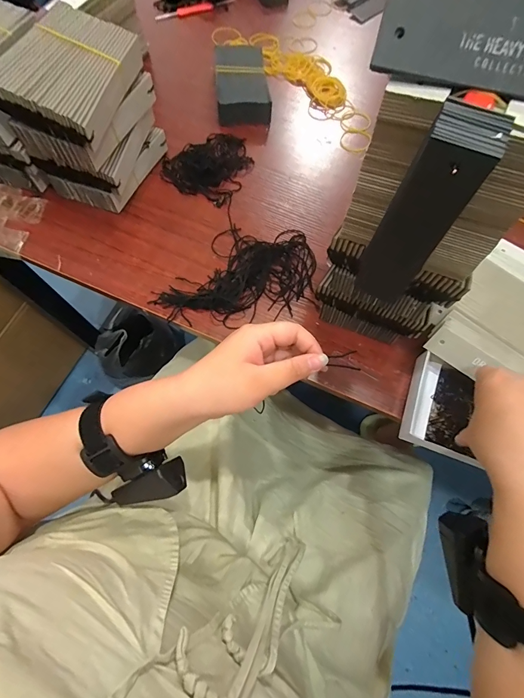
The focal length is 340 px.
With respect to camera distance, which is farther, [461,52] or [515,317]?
[515,317]

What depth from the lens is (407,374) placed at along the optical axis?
387 mm

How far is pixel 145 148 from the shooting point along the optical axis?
1.479ft

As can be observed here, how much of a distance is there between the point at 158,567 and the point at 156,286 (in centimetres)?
29.1

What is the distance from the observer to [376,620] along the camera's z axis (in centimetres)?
41.0

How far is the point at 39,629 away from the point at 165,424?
0.140 meters

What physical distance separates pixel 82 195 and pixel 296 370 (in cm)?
37.9

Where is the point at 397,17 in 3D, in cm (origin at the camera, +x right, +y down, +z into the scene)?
(6.8, -16.7, 17.3)

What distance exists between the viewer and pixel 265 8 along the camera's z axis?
624 mm

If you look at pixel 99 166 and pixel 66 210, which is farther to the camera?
pixel 66 210

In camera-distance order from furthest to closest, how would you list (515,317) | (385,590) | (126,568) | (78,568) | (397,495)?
(397,495), (385,590), (515,317), (126,568), (78,568)

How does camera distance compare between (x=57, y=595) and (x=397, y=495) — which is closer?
(x=57, y=595)

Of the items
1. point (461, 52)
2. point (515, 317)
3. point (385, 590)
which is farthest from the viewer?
point (385, 590)

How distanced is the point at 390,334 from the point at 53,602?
357mm

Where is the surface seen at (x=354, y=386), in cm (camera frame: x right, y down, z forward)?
(10.2, 4.2, 37.8)

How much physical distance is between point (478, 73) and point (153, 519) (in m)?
0.402

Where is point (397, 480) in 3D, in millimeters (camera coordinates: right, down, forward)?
(223, 216, 563)

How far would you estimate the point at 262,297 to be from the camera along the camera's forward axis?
41.5 cm

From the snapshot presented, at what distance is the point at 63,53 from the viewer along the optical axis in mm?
339

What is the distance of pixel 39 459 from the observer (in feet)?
0.952

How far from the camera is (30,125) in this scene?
1.168 ft

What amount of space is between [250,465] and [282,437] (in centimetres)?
12.8

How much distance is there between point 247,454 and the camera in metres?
0.498
